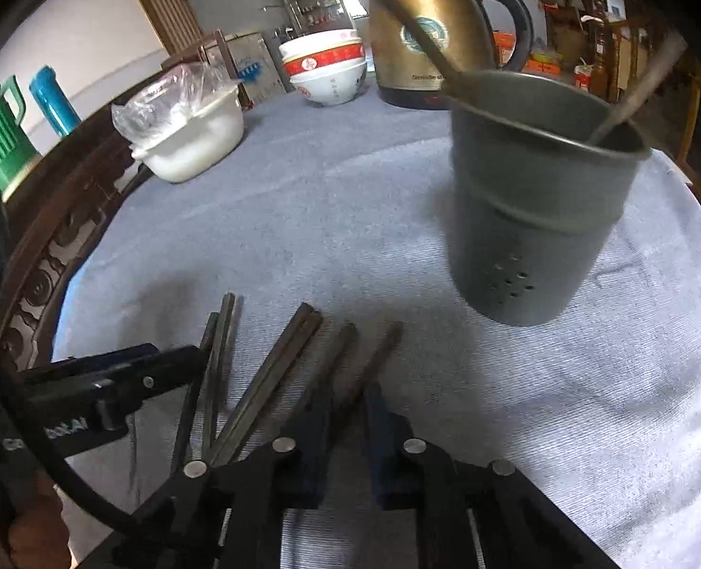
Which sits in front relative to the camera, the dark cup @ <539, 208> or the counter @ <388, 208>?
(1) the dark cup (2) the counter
(1) the dark cup
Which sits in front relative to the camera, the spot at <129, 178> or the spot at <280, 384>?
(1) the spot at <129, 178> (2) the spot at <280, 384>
(2) the spot at <280, 384>
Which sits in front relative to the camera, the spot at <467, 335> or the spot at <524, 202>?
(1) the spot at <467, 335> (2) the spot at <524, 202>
(2) the spot at <524, 202>
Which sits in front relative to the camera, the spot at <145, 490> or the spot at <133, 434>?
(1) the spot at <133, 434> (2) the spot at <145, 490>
(2) the spot at <145, 490>
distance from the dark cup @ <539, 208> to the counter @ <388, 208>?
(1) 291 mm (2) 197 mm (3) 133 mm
(3) 133 mm
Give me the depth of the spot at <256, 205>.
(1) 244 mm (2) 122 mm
(1) 244 mm
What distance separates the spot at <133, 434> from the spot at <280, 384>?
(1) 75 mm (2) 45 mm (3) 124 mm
(3) 124 mm
